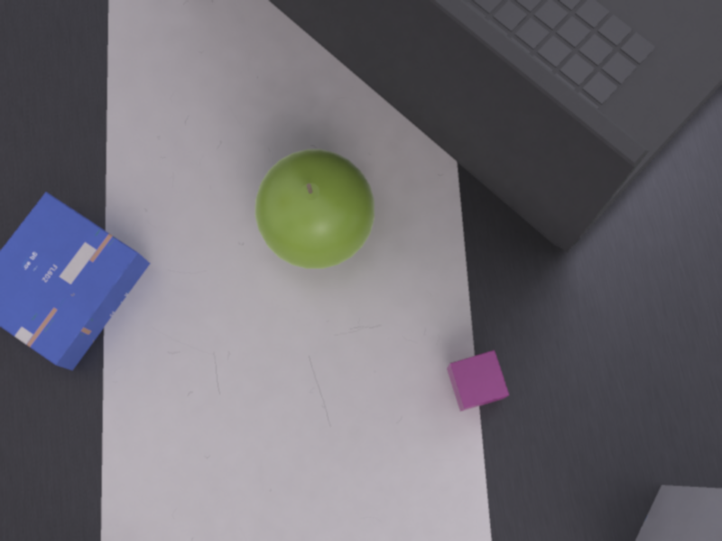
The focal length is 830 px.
Need depth of the cube located at <477, 380> from the camera.
=> 47.6cm
Could you tell me how far apart the cube located at <477, 380> and the box located at <63, 281> really are?
=> 25.1cm
quick check: the box located at <63, 281> or the spot at <527, 118> closer to cam?
=> the spot at <527, 118>
i need the depth for the spot at <671, 484>
=> 48.7cm
how far apart the spot at <527, 118> and the spot at <651, 536>
=> 25.5cm
How far is the spot at <651, 536> from me, looking through this camera?
=> 45.9cm
Does the spot at <50, 220> sit beyond the 30cm mark from the camera? Answer yes or no.
=> yes
From where this photo was taken, how far away is the spot at <676, 68>?
=> 53.5cm
